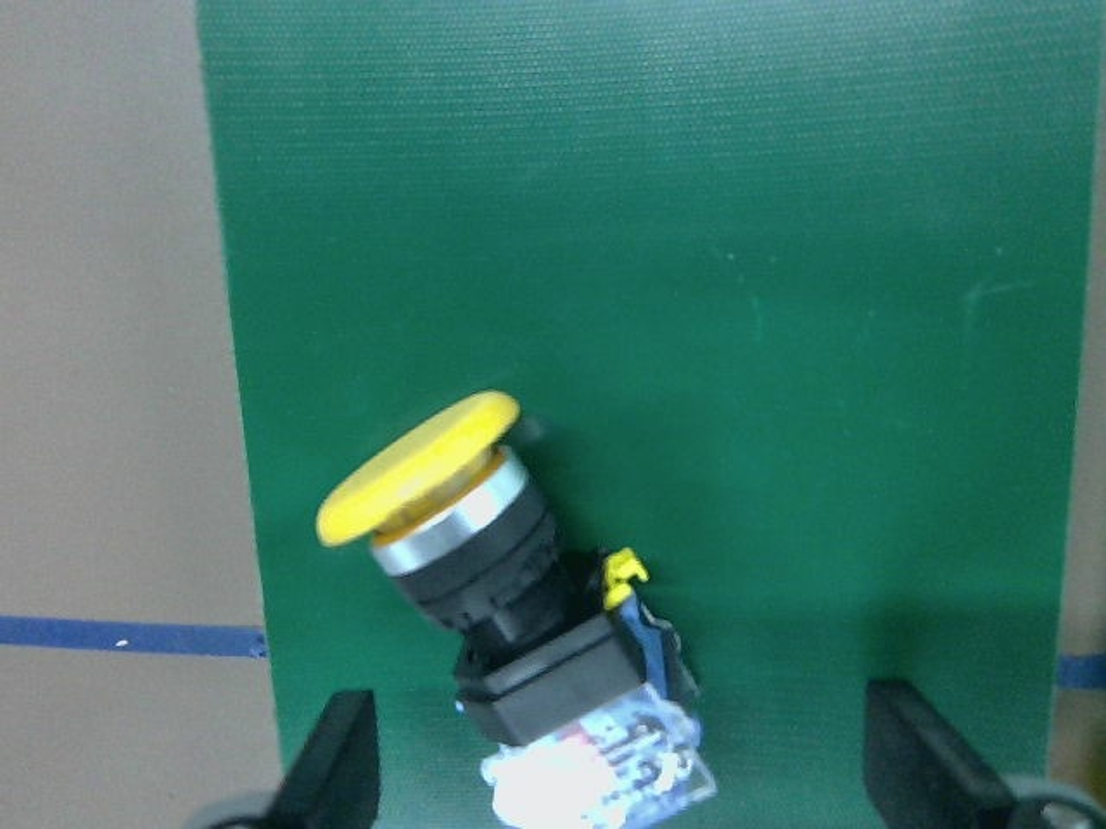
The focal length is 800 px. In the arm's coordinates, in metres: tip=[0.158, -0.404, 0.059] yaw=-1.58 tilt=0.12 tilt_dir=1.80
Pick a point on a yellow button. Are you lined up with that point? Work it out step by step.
Yellow button: at (446, 448)
Where the gripper would land: (615, 703)
Gap right in the picture ≈ -0.025 m
Gap up in the picture ≈ 0.057 m
Picture right, in the arm's axes = (cos(yaw), sin(yaw)) = (cos(-1.58), sin(-1.58)) = (-0.009, -1.000)
Picture up, in the arm's axes = (-sin(yaw), cos(yaw)) = (1.000, -0.009)
Move = gap right * picture right + gap up * picture up = -0.025 * (-0.009, -1.000) + 0.057 * (1.000, -0.009) = (0.057, 0.024) m
Target = tip + move = (0.158, -0.404) + (0.057, 0.024) = (0.215, -0.380) m
Length of the move = sqrt(0.057^2 + 0.024^2) = 0.062 m
Lined up (within 0.02 m)? 0.062 >= 0.02, so no
